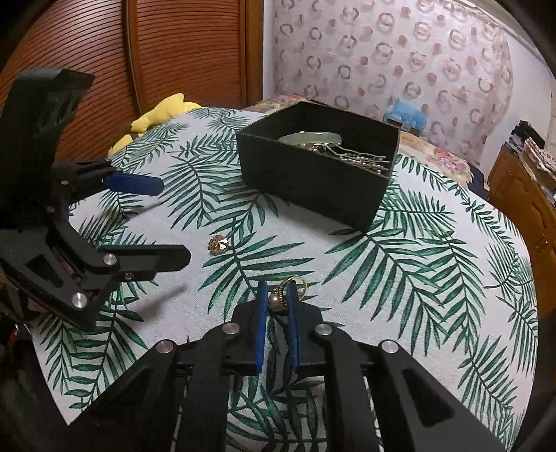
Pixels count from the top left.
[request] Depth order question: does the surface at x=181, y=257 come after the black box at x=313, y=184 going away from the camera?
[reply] no
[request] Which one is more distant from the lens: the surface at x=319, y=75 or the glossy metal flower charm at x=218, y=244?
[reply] The surface at x=319, y=75, by depth.
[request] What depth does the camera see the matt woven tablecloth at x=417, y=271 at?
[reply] 0.143 meters or so.
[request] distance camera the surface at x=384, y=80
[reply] It's roughly 1.342 meters from the lens.
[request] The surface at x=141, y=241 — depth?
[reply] I'd say 0.164 meters.
